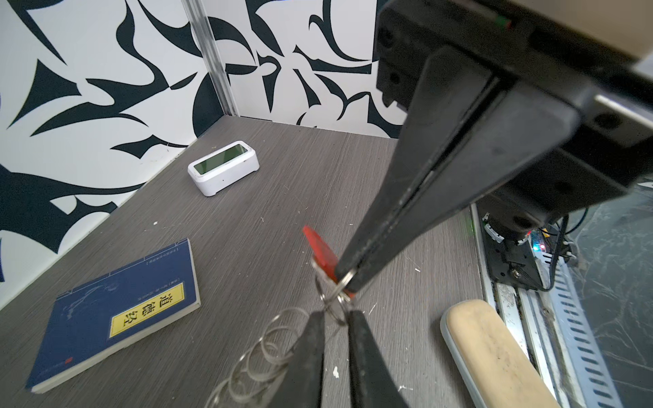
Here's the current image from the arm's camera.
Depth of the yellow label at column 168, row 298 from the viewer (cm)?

approximately 33.8 cm

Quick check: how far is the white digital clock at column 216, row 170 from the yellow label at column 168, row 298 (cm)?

approximately 23.6 cm

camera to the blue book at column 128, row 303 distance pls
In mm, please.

approximately 334 mm

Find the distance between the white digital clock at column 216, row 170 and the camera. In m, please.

approximately 0.477 m

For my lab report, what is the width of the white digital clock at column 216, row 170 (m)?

approximately 0.080 m

